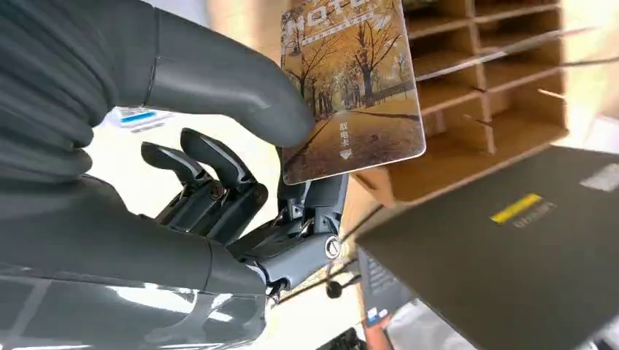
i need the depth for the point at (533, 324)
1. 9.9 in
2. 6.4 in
1.
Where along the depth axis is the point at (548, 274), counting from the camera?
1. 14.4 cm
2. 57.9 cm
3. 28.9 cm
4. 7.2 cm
3.
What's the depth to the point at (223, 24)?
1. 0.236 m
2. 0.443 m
1.
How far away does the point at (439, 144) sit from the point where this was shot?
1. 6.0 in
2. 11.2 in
2.
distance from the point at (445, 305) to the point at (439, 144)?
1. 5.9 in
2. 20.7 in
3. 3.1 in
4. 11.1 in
1.
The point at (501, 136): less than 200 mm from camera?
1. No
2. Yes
1.
